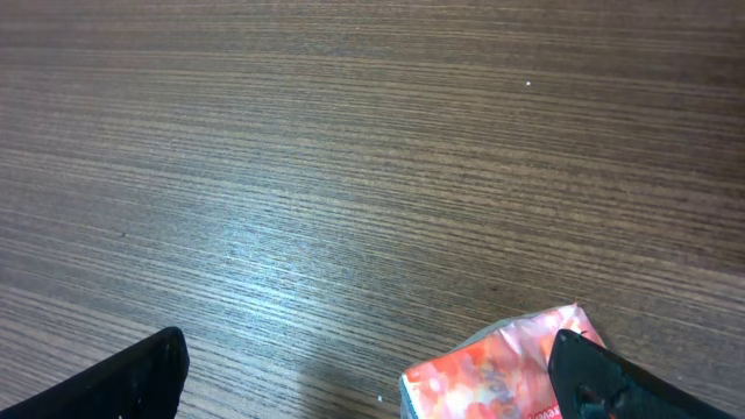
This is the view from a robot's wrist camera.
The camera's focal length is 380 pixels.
In the left-right direction, how far is the packet from the fingers? Use cm. No need to be exact. right: 3 centimetres
From this vantage point, how far off is the packet? Use cm. No need to be exact. 10 centimetres
